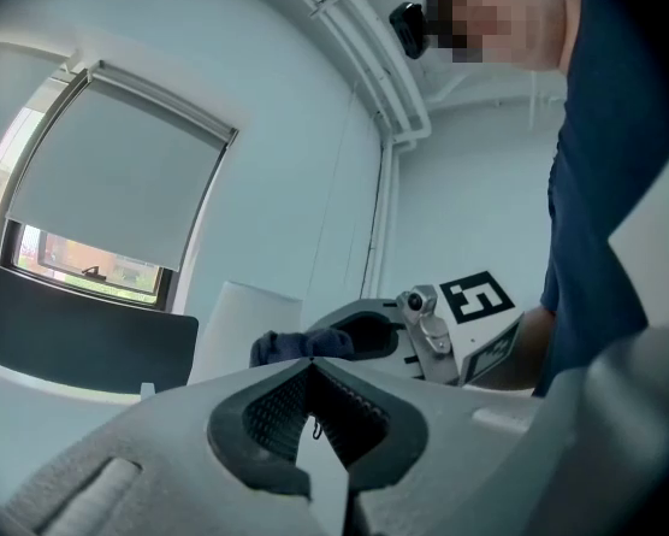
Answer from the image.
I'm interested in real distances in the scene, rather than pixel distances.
Question: Find the distance between the spot at (246, 172) and the spot at (294, 287).
Answer: 51.5 centimeters.

Question: how much further back is the spot at (394, 115) compared to the shade located at (240, 324)
(Use "NOT_FOUND" if it's out of view.)
Answer: 111.7 centimeters.

Question: Is the spot at (201, 295) nearer the camera than the spot at (314, 248) is? (yes/no)
Answer: Yes.

Question: Can you see the cloth? (yes/no)
Answer: Yes.

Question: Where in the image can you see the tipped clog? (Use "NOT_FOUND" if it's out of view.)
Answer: NOT_FOUND

